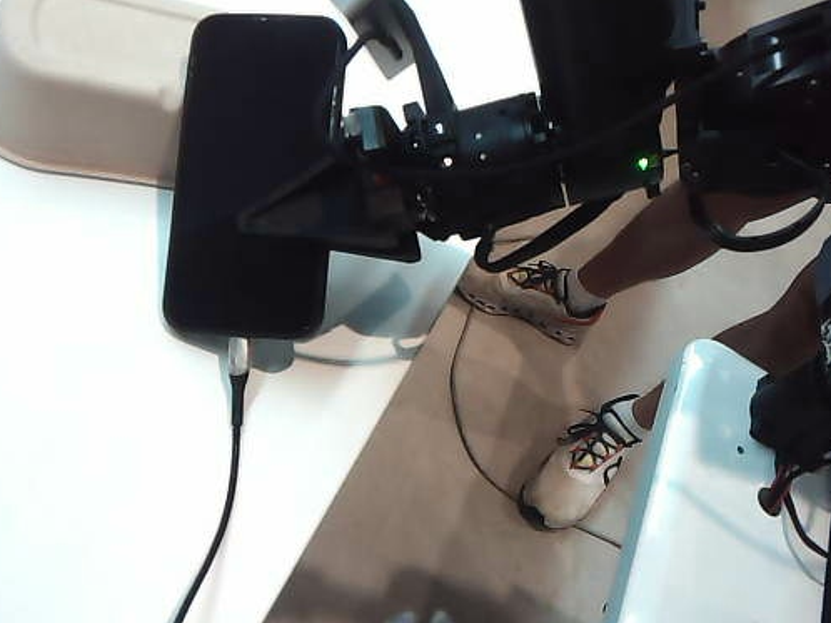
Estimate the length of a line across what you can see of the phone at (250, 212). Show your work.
True span: about 17.2 cm
Endpoints: (241, 334), (267, 16)
Span in the image = sqrt((267 - 241)^2 + (334 - 16)^2) = 319 px
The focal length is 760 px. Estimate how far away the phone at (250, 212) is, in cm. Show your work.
Distance from the camera = focal length * true span / span in the image = 760 * 17.2 / 319 = 41.0 cm
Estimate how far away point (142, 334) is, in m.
0.38
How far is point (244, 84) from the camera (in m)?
0.39
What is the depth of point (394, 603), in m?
1.05
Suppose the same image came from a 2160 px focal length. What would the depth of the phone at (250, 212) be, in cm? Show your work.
Distance from the camera = focal length * true span / span in the image = 2160 * 17.2 / 319 = 116.5 cm
